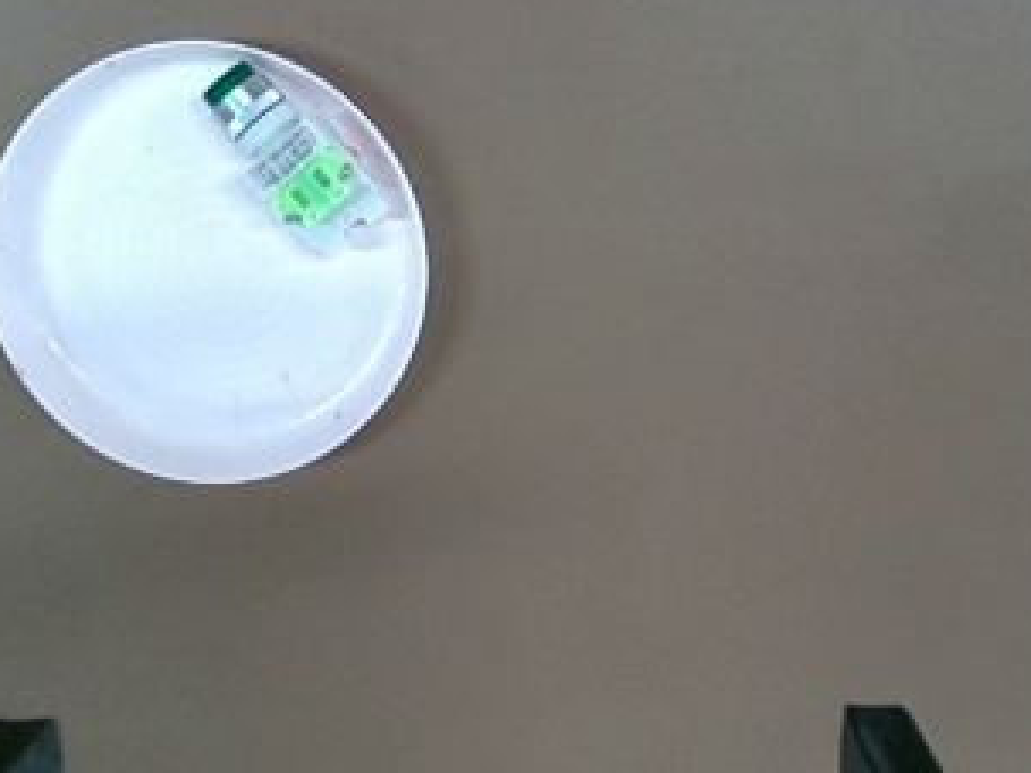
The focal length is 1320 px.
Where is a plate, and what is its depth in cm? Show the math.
Position in the image: (205, 349)
Edge pixels: (204, 42), (204, 481)
Apparent size = 481 − 42 = 439 px
Physical size ≈ 18.4 cm
Distance from the camera = focal length × physical size ÷ apparent size = 1320 × 18.4 ÷ 439 = 55.3 cm
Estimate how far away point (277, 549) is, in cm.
57.6
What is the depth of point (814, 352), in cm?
55.3
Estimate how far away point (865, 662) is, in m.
0.58
